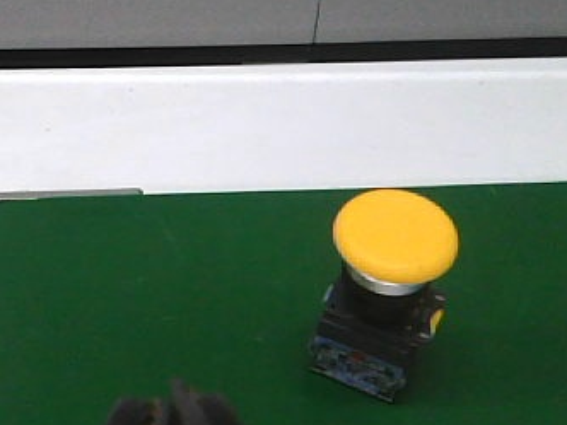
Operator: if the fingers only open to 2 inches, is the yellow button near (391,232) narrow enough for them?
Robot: yes
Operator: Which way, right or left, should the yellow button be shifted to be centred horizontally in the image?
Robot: left
